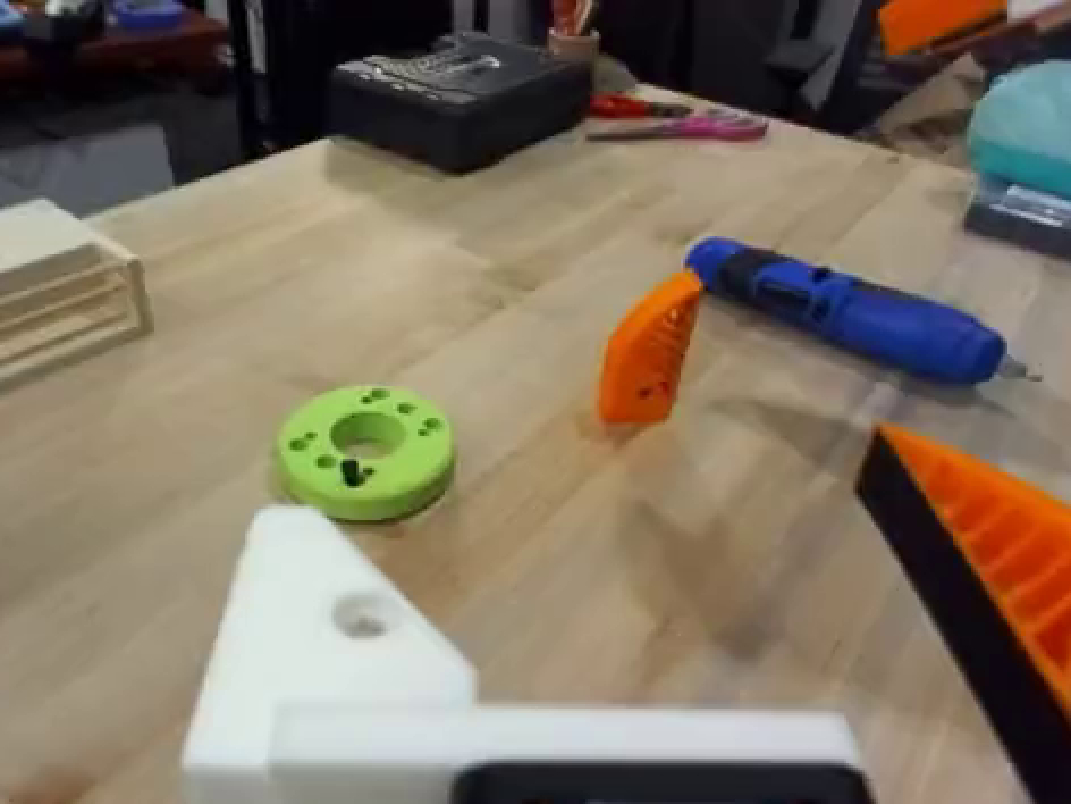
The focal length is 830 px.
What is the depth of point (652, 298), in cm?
43.7
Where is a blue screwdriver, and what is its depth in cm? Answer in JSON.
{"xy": [913, 332], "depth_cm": 50.4}
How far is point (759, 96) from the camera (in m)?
1.559
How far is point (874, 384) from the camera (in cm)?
52.0
